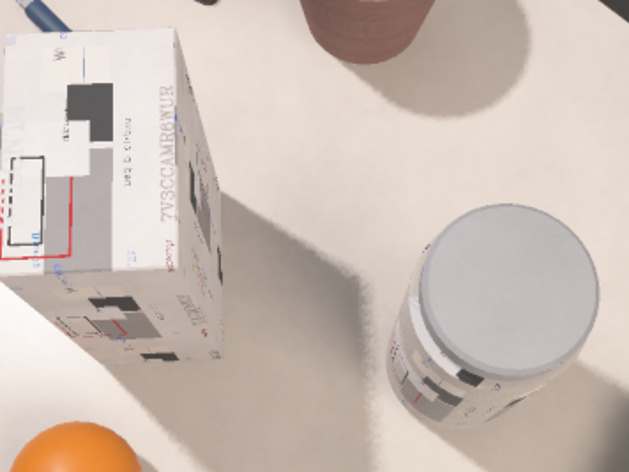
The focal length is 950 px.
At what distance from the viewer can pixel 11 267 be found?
316mm

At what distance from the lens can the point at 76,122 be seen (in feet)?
1.088

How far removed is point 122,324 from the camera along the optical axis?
0.389 m

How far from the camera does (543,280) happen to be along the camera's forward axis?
1.081ft

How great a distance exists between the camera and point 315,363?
470mm

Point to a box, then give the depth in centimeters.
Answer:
(110, 195), 32.3 centimeters

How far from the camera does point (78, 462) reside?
1.322ft

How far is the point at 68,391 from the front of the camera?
466 millimetres

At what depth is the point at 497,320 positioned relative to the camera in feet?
1.066
